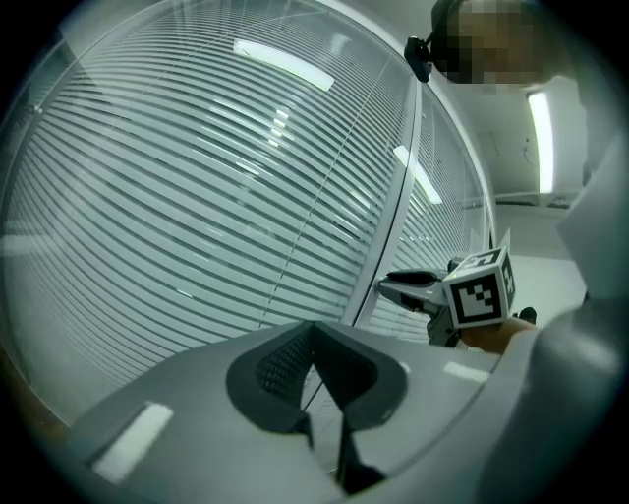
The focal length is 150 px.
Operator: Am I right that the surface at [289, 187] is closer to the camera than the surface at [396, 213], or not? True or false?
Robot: true
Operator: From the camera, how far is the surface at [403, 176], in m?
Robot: Estimated at 0.313 metres.
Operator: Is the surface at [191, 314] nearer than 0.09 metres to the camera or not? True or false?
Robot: false
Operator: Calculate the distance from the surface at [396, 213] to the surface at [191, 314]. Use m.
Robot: Somewhere around 0.425 metres.
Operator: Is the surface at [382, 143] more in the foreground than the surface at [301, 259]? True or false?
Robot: false
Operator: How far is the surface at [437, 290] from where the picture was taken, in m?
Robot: About 0.164 metres from the camera.
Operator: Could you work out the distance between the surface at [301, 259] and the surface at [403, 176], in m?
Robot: Around 0.320 metres, point to point.
